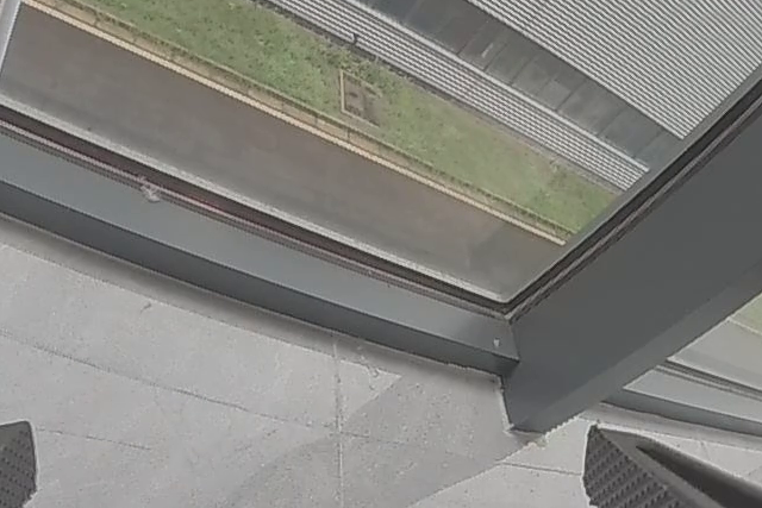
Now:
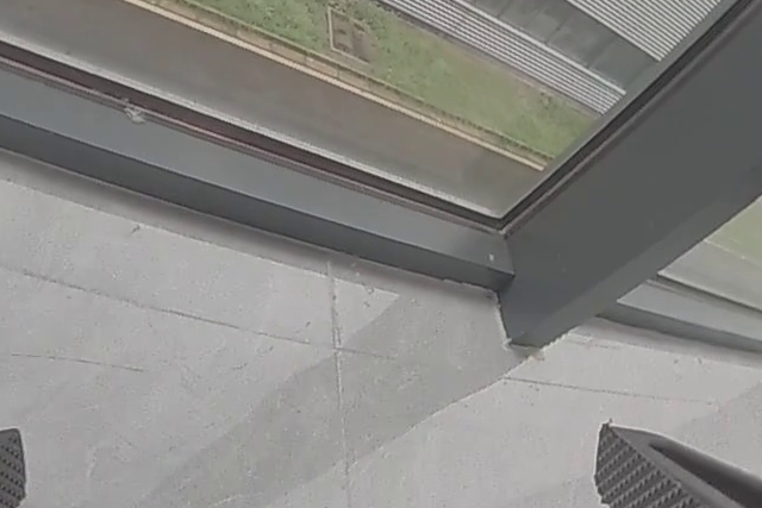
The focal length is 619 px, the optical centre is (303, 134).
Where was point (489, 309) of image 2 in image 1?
[493, 395]
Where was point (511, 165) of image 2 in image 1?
[520, 238]
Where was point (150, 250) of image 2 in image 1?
[161, 327]
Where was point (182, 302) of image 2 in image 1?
[191, 381]
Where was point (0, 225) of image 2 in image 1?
[15, 296]
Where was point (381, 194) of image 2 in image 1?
[391, 277]
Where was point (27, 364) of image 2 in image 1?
[36, 437]
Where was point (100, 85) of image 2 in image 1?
[119, 160]
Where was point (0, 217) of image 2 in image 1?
[15, 288]
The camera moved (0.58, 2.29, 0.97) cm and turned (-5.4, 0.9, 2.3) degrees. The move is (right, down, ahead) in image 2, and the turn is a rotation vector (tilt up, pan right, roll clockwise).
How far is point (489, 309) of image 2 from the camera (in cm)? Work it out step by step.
Same point in image 1: (493, 395)
Lens distortion: too large to triangulate
Depth by eye ≈ 66.4 cm
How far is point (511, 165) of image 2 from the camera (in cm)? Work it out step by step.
Same point in image 1: (520, 238)
Lens distortion: too large to triangulate
Depth by eye ≈ 70.8 cm
